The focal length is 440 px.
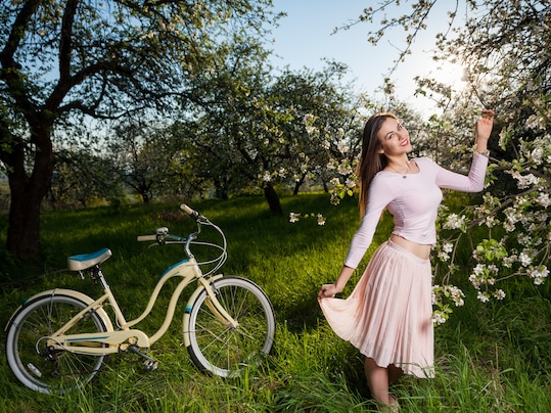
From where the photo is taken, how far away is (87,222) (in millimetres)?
13322

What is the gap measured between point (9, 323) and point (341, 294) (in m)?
3.30

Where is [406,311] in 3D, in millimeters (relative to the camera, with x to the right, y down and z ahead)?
(841, 673, 2830)

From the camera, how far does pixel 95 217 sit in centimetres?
1441

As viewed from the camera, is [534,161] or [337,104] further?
[337,104]

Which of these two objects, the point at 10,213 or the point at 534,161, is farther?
the point at 10,213

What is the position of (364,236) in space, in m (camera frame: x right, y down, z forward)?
(0.55, 0.18, 2.71)

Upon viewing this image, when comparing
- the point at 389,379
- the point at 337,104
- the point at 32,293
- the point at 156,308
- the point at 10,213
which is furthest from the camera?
the point at 337,104

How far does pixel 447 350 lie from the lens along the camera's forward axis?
12.4ft

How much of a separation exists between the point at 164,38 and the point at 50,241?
5.63m

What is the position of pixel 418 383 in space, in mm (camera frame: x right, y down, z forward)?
(1015, 1257, 3121)

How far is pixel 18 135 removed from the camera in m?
7.40

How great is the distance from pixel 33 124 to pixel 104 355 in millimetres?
5305

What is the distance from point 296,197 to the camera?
16.5 m

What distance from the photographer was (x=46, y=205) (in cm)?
2403

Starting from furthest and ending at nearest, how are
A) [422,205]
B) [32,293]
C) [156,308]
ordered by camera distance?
[32,293] → [156,308] → [422,205]

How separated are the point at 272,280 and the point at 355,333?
2971mm

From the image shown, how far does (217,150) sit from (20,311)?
7.18 m

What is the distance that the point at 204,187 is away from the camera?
1309 cm

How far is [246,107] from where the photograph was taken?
24.3 feet

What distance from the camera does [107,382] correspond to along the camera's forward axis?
149 inches

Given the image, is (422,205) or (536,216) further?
(536,216)

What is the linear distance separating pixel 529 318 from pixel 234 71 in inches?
301
